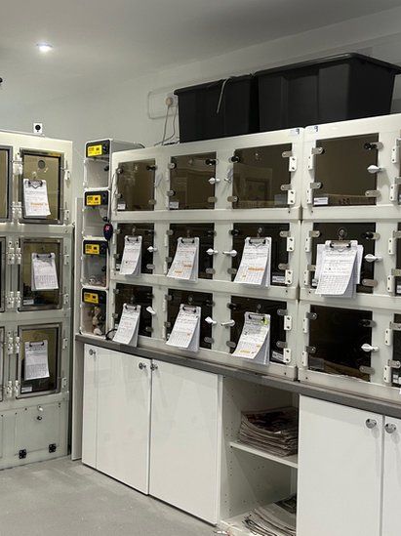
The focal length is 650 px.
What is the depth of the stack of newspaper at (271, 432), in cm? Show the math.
Endpoints: (237, 431), (298, 431)
True size ≈ 31.5 cm
Size in the image = 298 − 237 = 61 px
Depth = focal length × true size / size in the image = 650 × 31.5 / 61 = 335.7 cm
